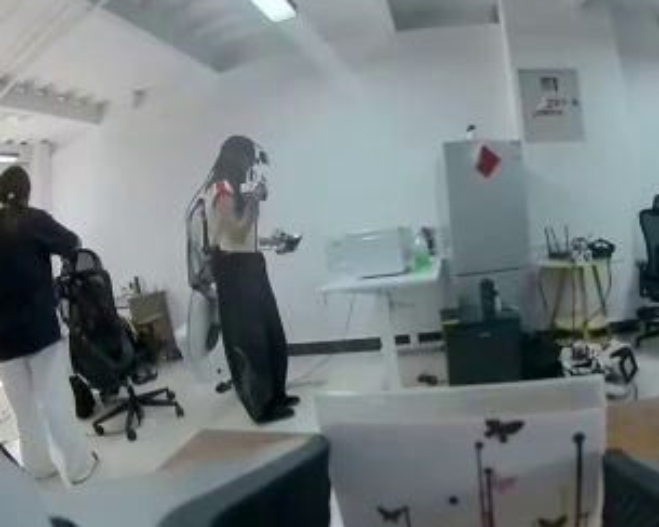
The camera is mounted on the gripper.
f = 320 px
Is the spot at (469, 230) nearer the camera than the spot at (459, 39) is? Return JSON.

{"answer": true}

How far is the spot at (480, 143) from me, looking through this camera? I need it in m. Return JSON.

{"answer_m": 1.79}

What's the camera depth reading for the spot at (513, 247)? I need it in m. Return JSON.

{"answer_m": 1.81}

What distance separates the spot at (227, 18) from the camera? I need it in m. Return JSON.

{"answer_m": 2.58}

